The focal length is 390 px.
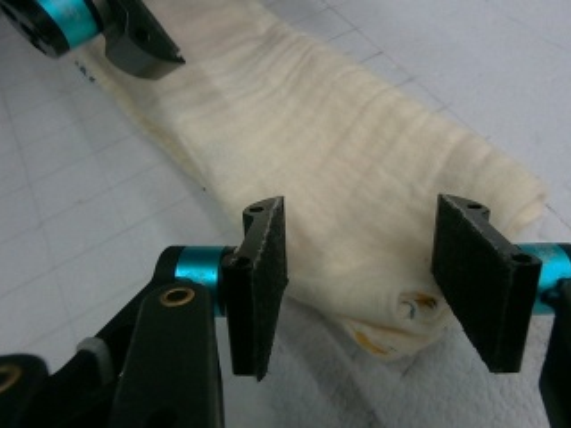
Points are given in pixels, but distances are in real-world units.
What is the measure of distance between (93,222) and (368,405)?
0.104 meters

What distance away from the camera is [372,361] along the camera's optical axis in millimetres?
100

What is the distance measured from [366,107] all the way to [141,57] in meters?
0.066

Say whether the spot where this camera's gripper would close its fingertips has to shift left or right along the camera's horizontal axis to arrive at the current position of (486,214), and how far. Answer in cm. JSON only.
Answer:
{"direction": "right", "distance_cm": 2.2}

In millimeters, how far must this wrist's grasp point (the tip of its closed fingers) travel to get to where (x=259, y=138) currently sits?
44

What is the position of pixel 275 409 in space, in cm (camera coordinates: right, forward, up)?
(-0.2, 9.9, -4.9)

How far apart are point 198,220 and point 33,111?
0.313 feet

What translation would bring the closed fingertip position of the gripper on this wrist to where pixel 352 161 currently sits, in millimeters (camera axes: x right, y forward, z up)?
(0, 1, 22)

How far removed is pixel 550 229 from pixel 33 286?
0.160 m

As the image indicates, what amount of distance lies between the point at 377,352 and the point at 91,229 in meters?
0.099

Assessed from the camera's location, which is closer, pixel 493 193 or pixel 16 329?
pixel 493 193

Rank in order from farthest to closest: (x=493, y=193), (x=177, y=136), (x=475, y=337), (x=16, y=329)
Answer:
1. (x=177, y=136)
2. (x=16, y=329)
3. (x=493, y=193)
4. (x=475, y=337)

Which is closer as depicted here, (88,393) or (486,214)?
(88,393)

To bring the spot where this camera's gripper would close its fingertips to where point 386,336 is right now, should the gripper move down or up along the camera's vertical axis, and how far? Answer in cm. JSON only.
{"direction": "down", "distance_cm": 2.1}

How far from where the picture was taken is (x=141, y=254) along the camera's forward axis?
0.415 feet

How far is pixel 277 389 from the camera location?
101 millimetres

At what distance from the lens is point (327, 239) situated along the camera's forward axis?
3.95 inches

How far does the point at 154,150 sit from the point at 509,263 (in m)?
0.126

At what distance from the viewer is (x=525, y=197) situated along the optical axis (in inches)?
3.69

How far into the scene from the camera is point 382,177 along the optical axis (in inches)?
4.16

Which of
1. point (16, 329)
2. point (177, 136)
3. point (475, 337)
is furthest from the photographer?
point (177, 136)

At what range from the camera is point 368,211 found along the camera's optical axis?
102 millimetres

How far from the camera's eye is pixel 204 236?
0.394 feet

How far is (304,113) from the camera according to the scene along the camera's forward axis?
128 mm

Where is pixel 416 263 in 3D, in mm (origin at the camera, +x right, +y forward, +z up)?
(32, 92, -12)

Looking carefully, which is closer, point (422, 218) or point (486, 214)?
point (486, 214)

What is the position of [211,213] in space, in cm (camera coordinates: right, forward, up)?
(-2.3, 12.7, 0.0)
